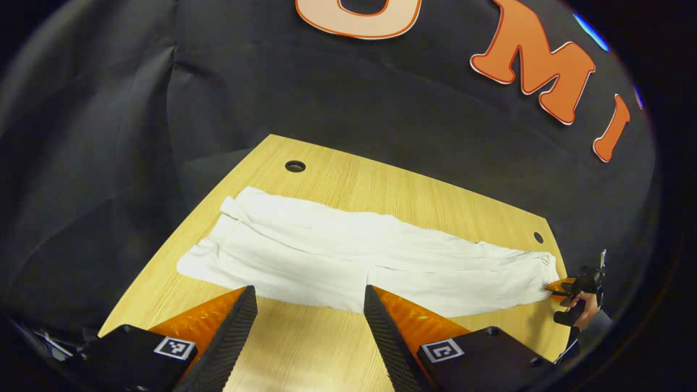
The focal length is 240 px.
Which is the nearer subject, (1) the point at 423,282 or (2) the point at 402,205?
(1) the point at 423,282

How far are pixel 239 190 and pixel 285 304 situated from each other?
0.333 m

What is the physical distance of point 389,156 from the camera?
0.726 meters

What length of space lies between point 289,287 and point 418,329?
1.030 feet

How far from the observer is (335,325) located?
12.64 inches

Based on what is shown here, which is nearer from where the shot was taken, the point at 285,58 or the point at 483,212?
the point at 285,58

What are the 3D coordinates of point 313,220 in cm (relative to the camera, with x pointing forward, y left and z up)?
(48.8, 7.4, -6.1)

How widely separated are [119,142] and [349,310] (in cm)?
69.7

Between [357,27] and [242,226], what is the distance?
562 mm

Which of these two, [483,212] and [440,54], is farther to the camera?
[483,212]

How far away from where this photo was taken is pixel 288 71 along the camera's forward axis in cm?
52.6

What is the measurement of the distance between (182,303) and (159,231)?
0.474m

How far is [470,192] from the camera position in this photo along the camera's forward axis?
0.772 m

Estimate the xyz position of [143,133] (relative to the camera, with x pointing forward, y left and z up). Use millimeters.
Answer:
(418, 546, 196)

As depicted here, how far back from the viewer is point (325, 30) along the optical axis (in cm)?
40.9

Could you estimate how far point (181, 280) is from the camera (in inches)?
11.85

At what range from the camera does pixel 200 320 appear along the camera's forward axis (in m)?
0.081

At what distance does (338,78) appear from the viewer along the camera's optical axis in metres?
0.530

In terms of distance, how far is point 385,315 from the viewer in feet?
0.355

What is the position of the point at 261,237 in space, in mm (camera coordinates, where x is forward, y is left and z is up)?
(420, 168, -93)

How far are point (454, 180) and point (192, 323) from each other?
0.809 meters
